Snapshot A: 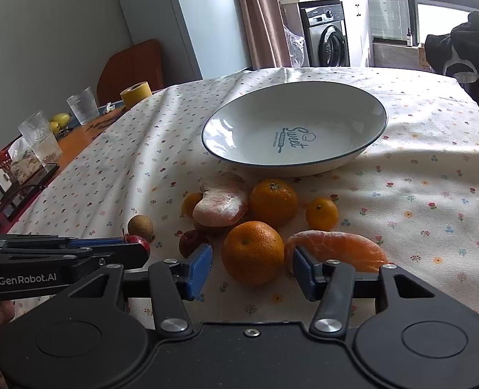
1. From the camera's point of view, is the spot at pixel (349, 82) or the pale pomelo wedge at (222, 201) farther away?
Comparing the pale pomelo wedge at (222, 201) with the spot at pixel (349, 82), the object at greater depth is the spot at pixel (349, 82).
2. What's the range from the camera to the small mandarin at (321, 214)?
In this image, the depth of the small mandarin at (321, 214) is roughly 7 inches.
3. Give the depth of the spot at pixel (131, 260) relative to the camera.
Along the camera's viewing axis, the spot at pixel (131, 260) is 7 inches out.
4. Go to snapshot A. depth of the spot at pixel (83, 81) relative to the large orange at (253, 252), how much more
Relative to the large orange at (253, 252), the spot at pixel (83, 81) is further back by 39 inches.
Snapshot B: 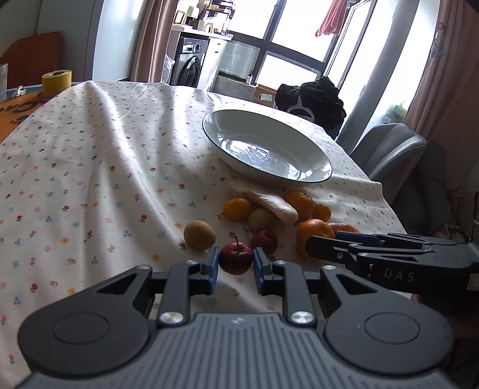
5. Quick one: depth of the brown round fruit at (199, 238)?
Along the camera's viewing axis, the brown round fruit at (199, 238) is 7 inches out.
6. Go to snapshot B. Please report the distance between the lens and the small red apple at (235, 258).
Looking through the camera, the small red apple at (235, 258) is about 5 inches away.
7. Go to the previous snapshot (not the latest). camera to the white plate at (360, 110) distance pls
The white plate at (360, 110) has a depth from the camera of 11 inches.
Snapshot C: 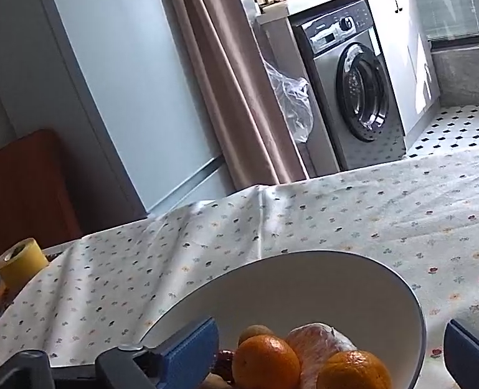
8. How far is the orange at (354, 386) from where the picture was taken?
In camera coordinates, the orange at (354, 386) has a depth of 8 inches.
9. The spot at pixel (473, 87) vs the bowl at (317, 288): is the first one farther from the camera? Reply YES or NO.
YES
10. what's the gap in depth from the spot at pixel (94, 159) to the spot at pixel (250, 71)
The front-to-back separation from the spot at pixel (94, 159) back to the spot at pixel (250, 71) is 8 inches.
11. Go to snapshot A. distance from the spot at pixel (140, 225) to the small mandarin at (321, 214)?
The straight-line distance between the spot at pixel (140, 225) and the small mandarin at (321, 214) is 6 inches.
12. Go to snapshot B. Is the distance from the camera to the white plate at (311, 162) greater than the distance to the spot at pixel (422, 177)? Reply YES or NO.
NO
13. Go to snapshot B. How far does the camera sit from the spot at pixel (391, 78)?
The range from the camera to the spot at pixel (391, 78) is 38 inches.
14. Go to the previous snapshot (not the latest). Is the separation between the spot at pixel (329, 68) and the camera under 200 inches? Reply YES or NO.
YES
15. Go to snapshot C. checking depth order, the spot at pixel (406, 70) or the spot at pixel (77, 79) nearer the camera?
Checking the spot at pixel (406, 70) against the spot at pixel (77, 79), the one with less depth is the spot at pixel (77, 79).
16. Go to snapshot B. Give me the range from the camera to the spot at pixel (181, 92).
Along the camera's viewing axis, the spot at pixel (181, 92) is 19 inches out.
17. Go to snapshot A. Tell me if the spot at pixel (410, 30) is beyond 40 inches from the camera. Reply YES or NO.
YES
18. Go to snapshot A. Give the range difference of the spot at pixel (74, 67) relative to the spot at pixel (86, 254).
Behind the spot at pixel (86, 254), at a greater camera distance, sits the spot at pixel (74, 67), by 37 inches.
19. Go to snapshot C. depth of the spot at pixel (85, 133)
The range from the camera to the spot at pixel (85, 133) is 45 inches.
